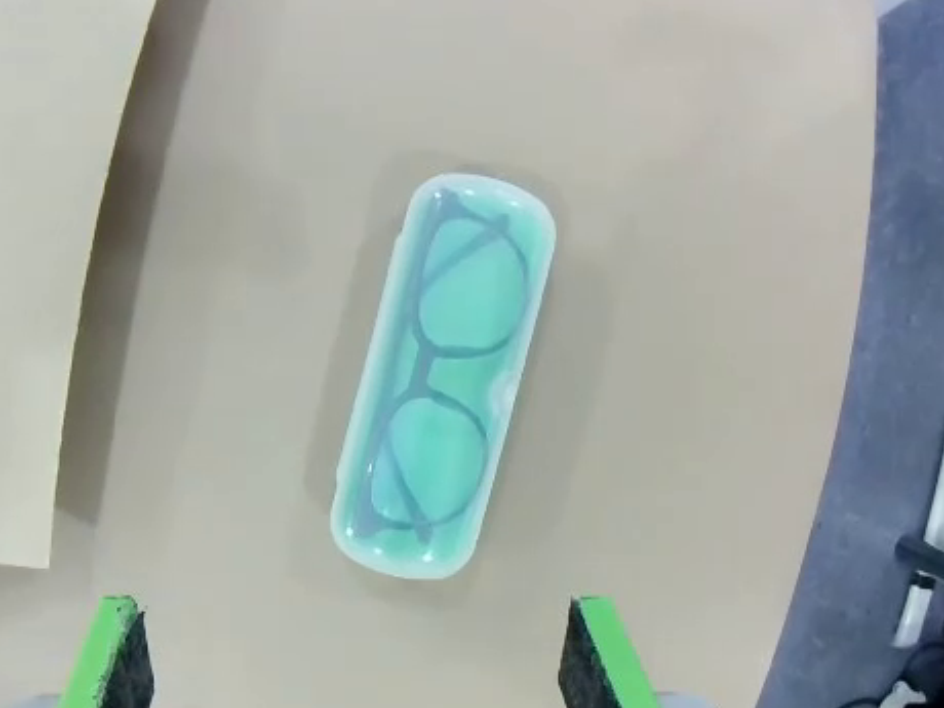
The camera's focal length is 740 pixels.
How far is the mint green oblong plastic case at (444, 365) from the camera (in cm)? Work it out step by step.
Actual size ~ 17.1 cm
Edges: (391, 573), (492, 179)
Size in the image = sqrt((492 - 391)**2 + (573 - 179)**2) = 407 px
Depth = focal length * actual size / size in the image = 740 * 17.1 / 407 = 31.1 cm
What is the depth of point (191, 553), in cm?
31.9
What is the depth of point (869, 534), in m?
1.232
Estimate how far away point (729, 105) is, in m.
0.303
